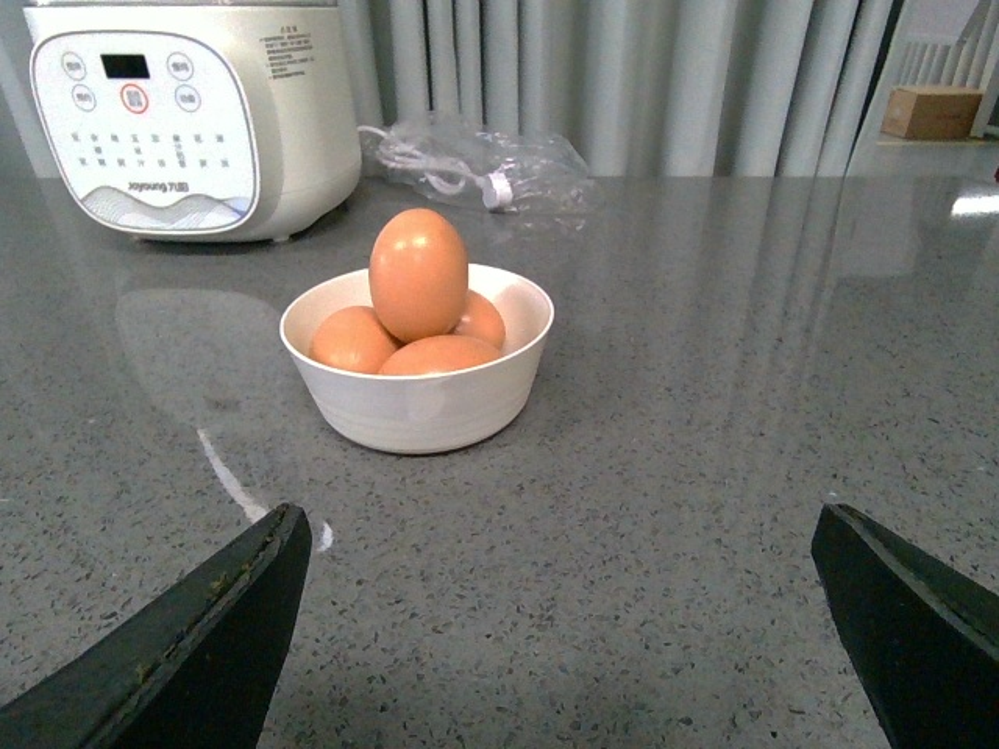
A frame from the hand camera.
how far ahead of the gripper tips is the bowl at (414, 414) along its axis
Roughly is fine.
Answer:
12 cm
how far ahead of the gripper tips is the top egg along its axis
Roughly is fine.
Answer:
16 cm
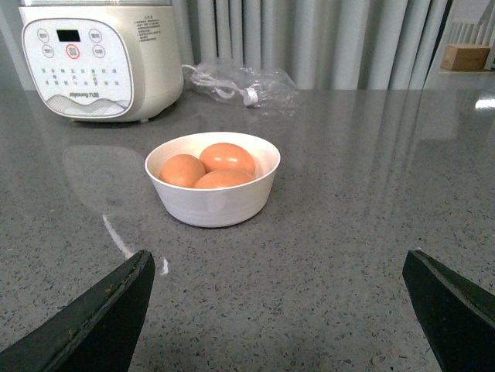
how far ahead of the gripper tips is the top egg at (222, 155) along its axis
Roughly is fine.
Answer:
19 cm
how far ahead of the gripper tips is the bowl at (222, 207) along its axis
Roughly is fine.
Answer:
12 cm
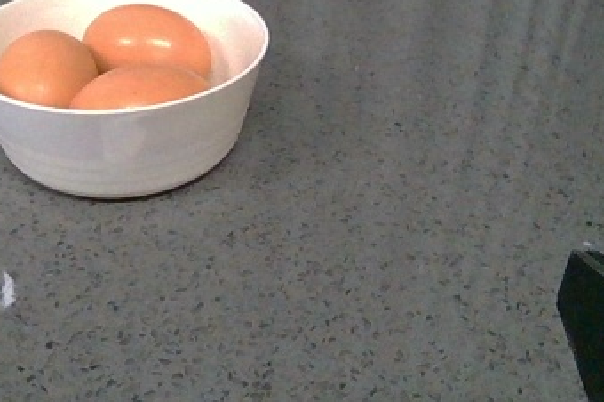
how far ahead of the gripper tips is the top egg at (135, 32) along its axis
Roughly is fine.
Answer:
19 cm
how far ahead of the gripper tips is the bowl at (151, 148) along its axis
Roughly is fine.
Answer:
12 cm
